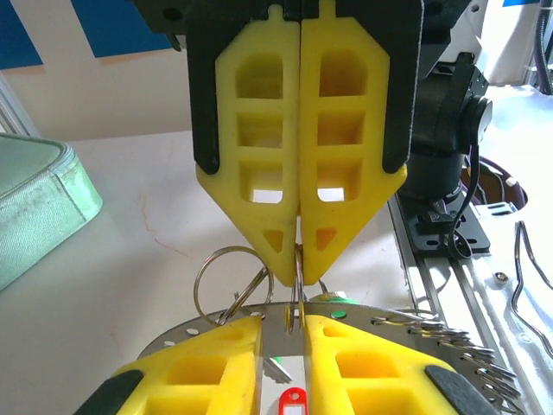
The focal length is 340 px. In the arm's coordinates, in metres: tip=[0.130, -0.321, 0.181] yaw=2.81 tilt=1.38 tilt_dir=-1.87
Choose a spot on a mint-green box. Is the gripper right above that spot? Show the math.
Mint-green box: pixel (34, 207)
Where the gripper would land: (284, 342)
Offset right in the picture ≈ -0.290 m
Offset up in the picture ≈ 0.244 m
Picture right, in the arm's axes = (cos(yaw), sin(yaw)) = (cos(2.81), sin(2.81)) = (-0.946, 0.326)
Picture up, in the arm's axes = (-sin(yaw), cos(yaw)) = (-0.326, -0.946)
Move = offset right × picture right + offset up × picture up = -0.290 × (-0.946, 0.326) + 0.244 × (-0.326, -0.946) = (0.195, -0.325) m
New position = tip + move = (0.130, -0.321) + (0.195, -0.325) = (0.325, -0.646) m
Length of the move = √(0.195² + (-0.325)²) = 0.379 m
Lined up (within 0.02 m)? 0.379 ≥ 0.02, so no
